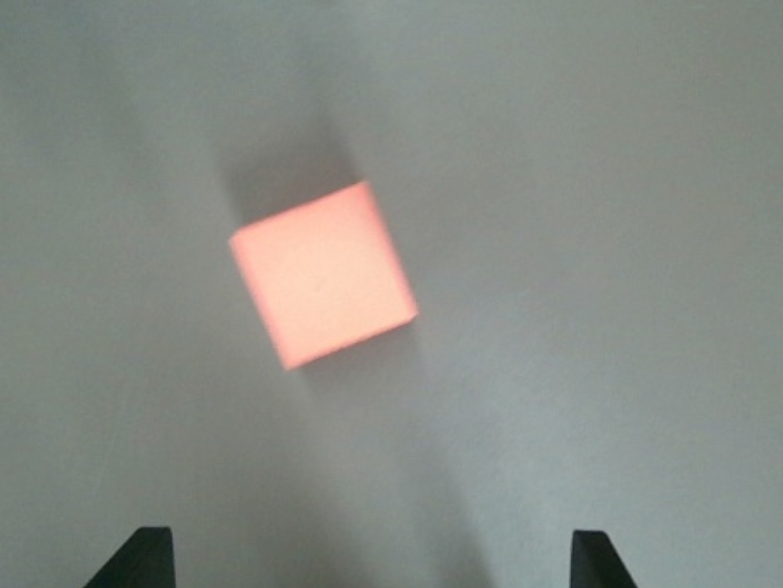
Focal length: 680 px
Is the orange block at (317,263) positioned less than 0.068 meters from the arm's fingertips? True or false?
false
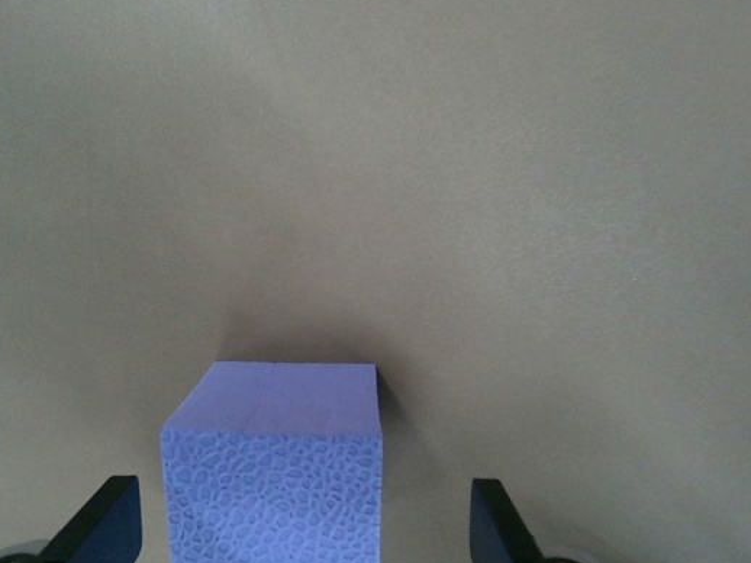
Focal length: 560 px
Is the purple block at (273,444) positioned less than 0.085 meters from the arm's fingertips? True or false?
true
